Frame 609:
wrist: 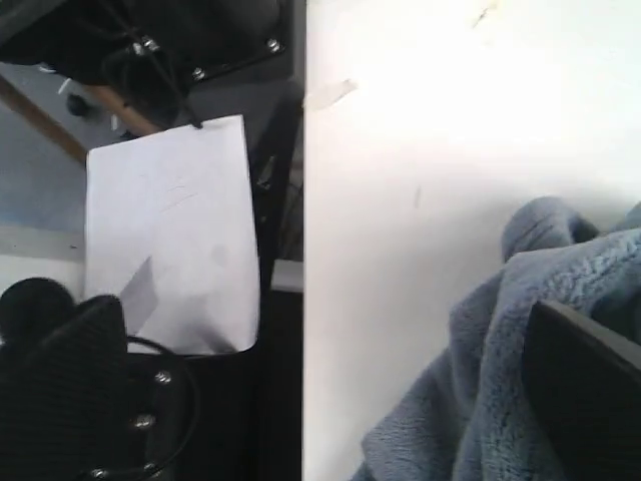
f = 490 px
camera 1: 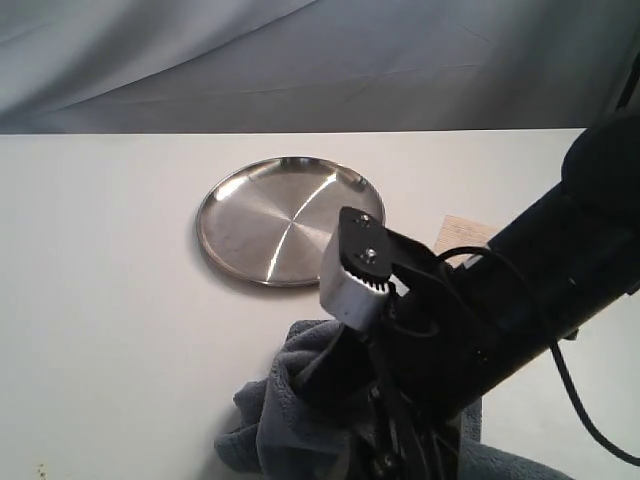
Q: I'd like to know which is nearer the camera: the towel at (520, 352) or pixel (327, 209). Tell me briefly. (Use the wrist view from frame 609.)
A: The towel at (520, 352) is closest.
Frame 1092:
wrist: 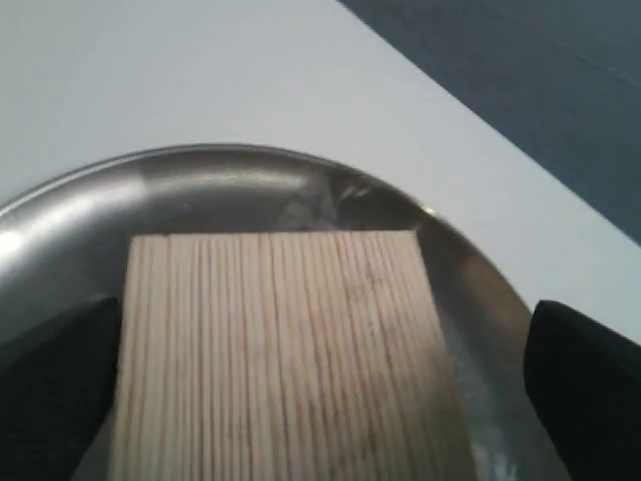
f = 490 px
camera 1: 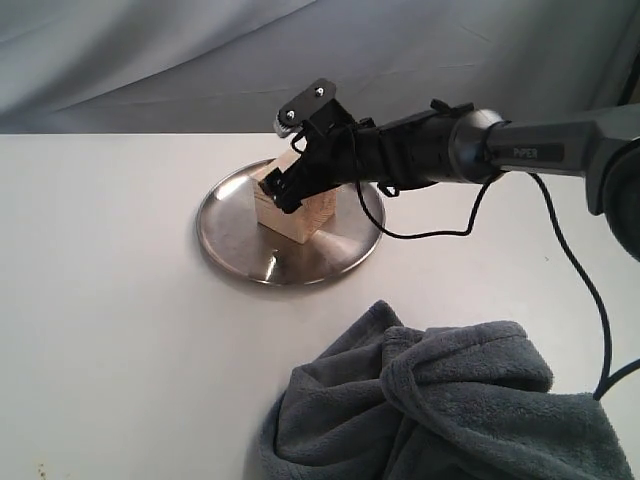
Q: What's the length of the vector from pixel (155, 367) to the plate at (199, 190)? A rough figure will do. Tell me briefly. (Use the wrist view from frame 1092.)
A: I'd say 13 centimetres.
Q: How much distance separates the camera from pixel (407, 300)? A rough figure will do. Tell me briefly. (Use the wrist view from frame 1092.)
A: It's 13 centimetres away.
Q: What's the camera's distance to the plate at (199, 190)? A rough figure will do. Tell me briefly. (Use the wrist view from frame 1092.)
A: That's 23 centimetres.
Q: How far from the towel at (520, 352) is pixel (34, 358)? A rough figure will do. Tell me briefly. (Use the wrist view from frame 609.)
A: The distance is about 11 centimetres.
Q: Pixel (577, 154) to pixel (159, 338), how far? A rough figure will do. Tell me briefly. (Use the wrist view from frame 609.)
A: The distance is about 36 centimetres.
